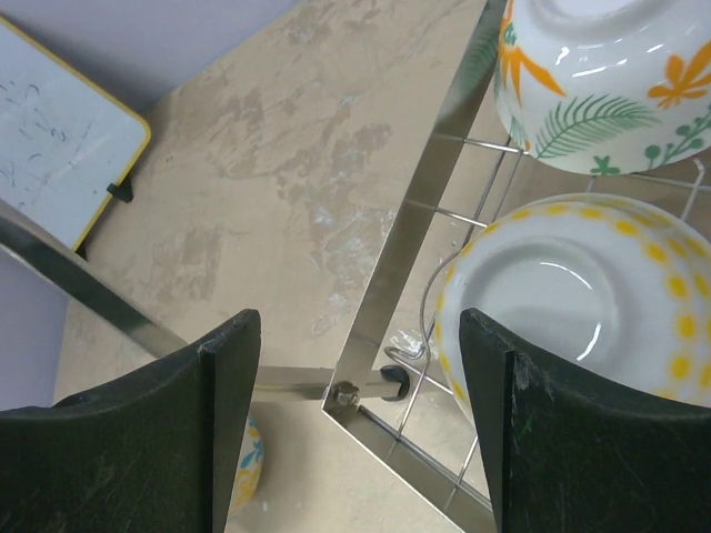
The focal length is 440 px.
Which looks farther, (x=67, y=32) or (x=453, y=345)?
(x=67, y=32)

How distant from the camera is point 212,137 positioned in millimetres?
491

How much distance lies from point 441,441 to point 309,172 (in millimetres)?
241

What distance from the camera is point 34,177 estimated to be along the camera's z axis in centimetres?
57.0

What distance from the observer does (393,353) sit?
29.3 centimetres

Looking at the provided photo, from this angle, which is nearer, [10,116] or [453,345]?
[453,345]

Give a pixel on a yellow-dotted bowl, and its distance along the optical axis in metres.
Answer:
[567, 300], 0.138 metres

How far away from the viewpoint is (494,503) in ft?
0.36

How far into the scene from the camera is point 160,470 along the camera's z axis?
7.6cm

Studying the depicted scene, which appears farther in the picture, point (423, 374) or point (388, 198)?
point (388, 198)

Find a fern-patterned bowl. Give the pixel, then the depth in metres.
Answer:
(600, 78), 0.155 metres

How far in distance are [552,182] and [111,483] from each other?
25.1 cm

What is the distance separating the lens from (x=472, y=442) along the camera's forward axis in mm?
248

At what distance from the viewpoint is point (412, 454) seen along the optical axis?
21.5 centimetres

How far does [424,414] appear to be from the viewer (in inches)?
10.69

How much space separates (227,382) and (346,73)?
1.080 ft

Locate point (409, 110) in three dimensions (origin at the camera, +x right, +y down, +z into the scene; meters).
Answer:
(0.035, -0.121, 0.324)

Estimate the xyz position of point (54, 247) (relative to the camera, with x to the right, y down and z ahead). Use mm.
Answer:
(-87, -7, 121)

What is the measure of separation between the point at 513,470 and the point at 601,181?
7.49 inches
